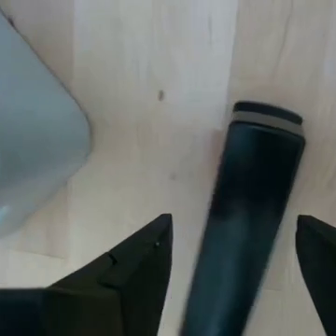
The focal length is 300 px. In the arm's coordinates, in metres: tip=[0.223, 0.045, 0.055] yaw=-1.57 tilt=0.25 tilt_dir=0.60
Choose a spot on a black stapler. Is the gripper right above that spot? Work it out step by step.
Black stapler: pixel (246, 210)
Spot straight below the gripper: (236, 200)
Gap right in the image ≈ 0.005 m
Gap up in the image ≈ -0.005 m
Image right, in the arm's axes = (cos(yaw), sin(yaw)) = (cos(-1.57), sin(-1.57)) = (0.001, -1.000)
Image up, in the arm's axes = (-sin(yaw), cos(yaw)) = (1.000, 0.001)
Move = gap right × image right + gap up × image up = 0.005 × (0.001, -1.000) + (-0.005) × (1.000, 0.001) = (-0.005, -0.005) m
Target = tip + move = (0.223, 0.045) + (-0.005, -0.005) = (0.218, 0.040) m
Distance to move = √((-0.005)² + (-0.005)²) = 0.007 m
Lined up (within 0.02 m)? 0.007 < 0.02, so yes
